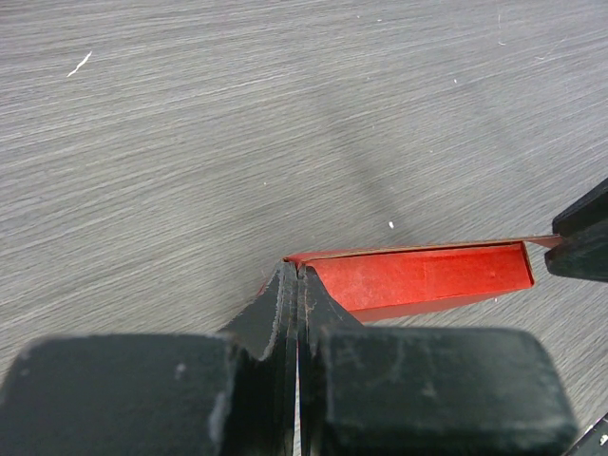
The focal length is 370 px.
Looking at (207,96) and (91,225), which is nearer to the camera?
(91,225)

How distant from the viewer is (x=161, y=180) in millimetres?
235

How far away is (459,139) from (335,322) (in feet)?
0.93

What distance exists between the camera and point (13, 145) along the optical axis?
21.7 centimetres

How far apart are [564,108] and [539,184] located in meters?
0.11

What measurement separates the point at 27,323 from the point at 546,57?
0.52 meters

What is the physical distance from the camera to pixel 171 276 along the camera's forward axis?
0.22 m

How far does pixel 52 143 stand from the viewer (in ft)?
0.73

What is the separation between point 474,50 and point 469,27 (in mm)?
33

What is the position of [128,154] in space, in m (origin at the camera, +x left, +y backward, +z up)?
(0.112, -0.235, 0.048)

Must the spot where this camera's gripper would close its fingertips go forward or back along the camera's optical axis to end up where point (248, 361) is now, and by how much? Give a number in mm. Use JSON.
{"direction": "back", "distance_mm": 108}

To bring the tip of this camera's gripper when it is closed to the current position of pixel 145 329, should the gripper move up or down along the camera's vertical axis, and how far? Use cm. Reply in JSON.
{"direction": "down", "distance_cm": 3.6}

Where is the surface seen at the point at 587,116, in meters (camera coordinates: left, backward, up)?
(-0.296, -0.386, 0.119)

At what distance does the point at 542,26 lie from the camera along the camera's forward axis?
422 millimetres

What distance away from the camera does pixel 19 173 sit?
21.3 centimetres

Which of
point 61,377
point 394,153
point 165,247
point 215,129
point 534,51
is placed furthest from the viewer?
point 534,51

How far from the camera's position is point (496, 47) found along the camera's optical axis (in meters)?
0.38

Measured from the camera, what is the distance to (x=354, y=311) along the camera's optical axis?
0.16 m

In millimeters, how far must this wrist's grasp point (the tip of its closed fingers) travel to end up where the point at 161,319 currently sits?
102

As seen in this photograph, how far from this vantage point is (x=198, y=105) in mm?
261

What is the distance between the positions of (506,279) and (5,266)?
0.849 ft

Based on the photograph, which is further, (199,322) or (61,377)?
(199,322)

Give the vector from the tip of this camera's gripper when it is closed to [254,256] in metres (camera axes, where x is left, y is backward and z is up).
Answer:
(0.029, -0.086, 0.001)

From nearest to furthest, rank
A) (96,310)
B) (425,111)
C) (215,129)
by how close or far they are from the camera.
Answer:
(96,310) → (215,129) → (425,111)

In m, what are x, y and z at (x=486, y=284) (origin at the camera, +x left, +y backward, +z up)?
(-0.088, -0.180, -0.026)

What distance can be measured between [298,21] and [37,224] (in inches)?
9.91

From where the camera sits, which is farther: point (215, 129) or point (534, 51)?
point (534, 51)
